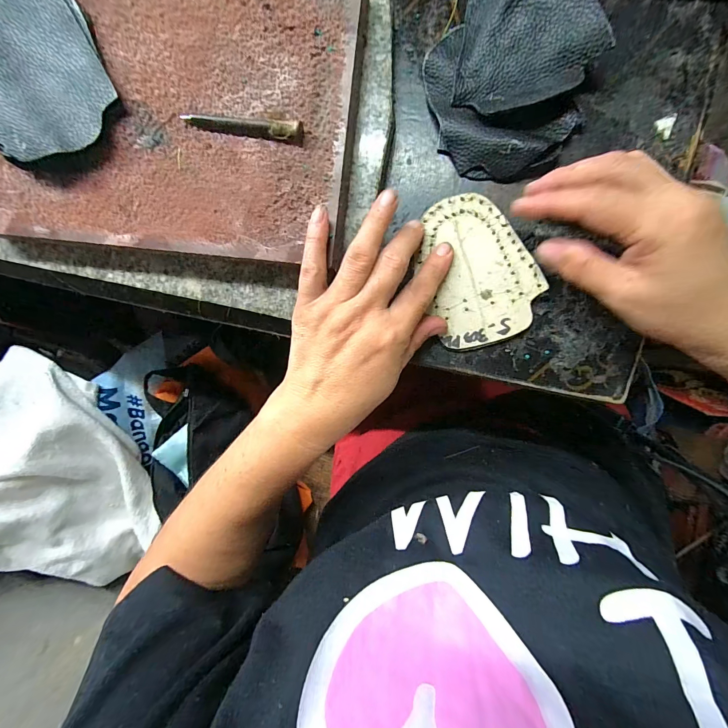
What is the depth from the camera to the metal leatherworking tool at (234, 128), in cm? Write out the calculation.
Opposite edges: (182, 121), (304, 131)
Physical size across the view ≈ 7.8 cm
Size in the image = √((304 - 182)² + (131 - 121)²) = 122 px
Focal length ≈ 340 px
Distance from the camera = focal length · physical size / size in the image = 340 · 7.8 / 122 = 21.7 cm
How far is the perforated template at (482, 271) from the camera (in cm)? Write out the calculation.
Opposite edges: (455, 195), (503, 340)
Physical size across the view ≈ 10.8 cm
Size in the image = √((503 - 455)² + (340 - 195)²) = 153 px
Distance from the camera = focal length · physical size / size in the image = 340 · 10.8 / 153 = 24.0 cm
